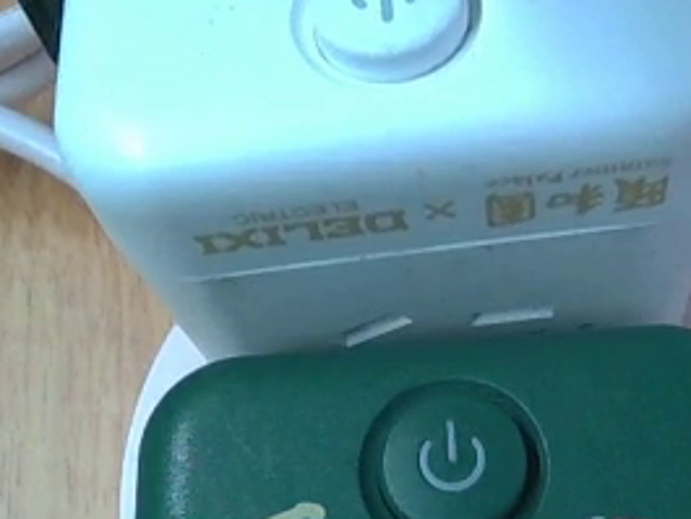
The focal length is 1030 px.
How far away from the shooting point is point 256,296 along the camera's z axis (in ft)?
0.302

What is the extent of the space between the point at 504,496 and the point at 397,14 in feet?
0.128

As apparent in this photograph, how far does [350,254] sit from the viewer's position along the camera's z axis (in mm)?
87

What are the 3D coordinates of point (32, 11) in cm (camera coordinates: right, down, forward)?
(-2.9, -2.3, 10.3)

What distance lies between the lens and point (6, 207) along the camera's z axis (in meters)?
0.209

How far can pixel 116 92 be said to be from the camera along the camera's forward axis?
3.24 inches

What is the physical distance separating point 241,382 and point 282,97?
0.026 metres

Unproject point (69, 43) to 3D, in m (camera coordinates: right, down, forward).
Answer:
(-0.022, -0.017, 0.087)

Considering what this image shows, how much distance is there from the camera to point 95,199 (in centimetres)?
8.3

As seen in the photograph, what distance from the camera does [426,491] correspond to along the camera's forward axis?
0.082m

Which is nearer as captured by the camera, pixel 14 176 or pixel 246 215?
pixel 246 215

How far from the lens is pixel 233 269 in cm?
8.8

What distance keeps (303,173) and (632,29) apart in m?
0.027

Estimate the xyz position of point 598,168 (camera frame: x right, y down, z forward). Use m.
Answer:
(0.020, -0.007, 0.078)

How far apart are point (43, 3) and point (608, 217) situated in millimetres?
57

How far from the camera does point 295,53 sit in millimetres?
81

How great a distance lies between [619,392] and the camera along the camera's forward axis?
8.5 cm

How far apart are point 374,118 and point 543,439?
30 millimetres

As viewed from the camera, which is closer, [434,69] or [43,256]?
[434,69]

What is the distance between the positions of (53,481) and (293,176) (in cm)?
12.3
